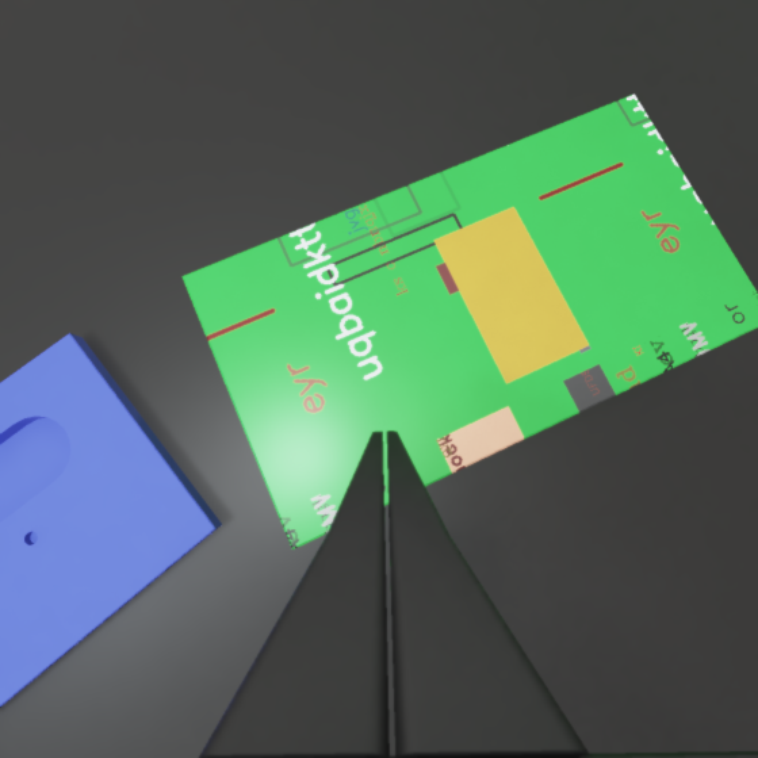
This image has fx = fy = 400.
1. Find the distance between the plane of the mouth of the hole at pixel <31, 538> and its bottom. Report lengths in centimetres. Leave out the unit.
0.3
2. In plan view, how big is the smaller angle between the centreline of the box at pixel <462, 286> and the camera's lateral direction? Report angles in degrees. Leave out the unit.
25
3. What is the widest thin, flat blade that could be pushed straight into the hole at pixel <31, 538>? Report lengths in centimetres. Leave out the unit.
0.6
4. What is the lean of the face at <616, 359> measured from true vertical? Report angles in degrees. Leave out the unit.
90
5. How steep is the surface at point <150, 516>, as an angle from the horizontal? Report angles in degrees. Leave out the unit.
0
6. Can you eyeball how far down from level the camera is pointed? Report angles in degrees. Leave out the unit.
81
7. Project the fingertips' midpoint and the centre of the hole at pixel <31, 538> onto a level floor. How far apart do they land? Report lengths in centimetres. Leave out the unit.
17.2
